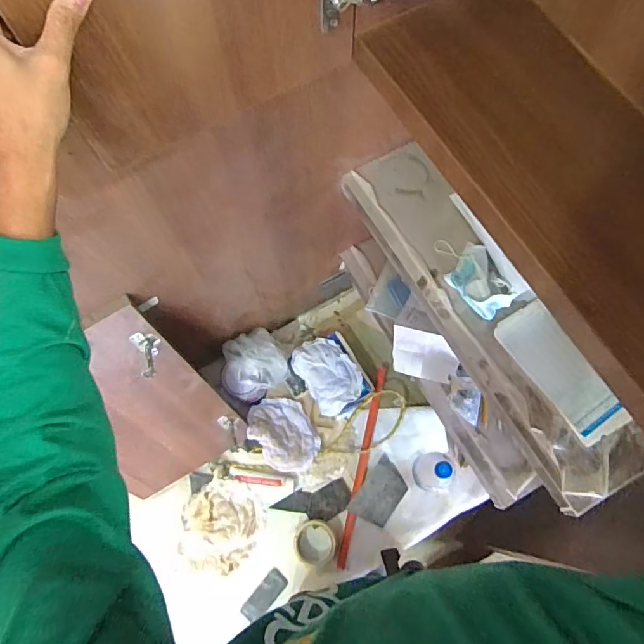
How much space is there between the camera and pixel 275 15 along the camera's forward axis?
0.470 m

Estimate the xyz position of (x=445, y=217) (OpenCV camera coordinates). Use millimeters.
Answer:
(206, -173, 804)

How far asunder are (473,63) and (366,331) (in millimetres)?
825

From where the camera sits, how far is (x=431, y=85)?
20.98 inches

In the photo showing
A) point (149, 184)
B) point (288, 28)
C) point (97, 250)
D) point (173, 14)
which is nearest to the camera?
point (173, 14)

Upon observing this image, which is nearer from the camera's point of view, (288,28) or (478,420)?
(288,28)

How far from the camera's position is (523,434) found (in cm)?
68.3

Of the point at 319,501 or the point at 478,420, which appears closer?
the point at 478,420

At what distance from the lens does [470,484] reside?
114.7cm

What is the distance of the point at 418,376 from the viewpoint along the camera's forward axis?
1.005 metres

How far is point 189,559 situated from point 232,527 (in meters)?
0.111

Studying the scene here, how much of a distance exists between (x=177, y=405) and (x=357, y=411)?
0.422 m

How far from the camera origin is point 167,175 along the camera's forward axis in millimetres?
608

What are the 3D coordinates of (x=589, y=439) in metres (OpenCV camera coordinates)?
(0.372, 0.163, 0.673)

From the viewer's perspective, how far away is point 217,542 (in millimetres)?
1075

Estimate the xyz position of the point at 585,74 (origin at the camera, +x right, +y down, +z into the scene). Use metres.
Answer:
(0.294, -0.276, 0.541)

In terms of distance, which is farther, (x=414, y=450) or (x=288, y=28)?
(x=414, y=450)

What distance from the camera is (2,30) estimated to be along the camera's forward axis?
0.357m

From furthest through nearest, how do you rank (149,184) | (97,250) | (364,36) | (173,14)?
1. (97,250)
2. (149,184)
3. (364,36)
4. (173,14)

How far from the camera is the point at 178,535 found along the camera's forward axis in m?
1.078

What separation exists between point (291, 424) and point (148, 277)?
515mm

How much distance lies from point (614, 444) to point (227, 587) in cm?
82.4

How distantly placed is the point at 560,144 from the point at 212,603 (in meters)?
1.064
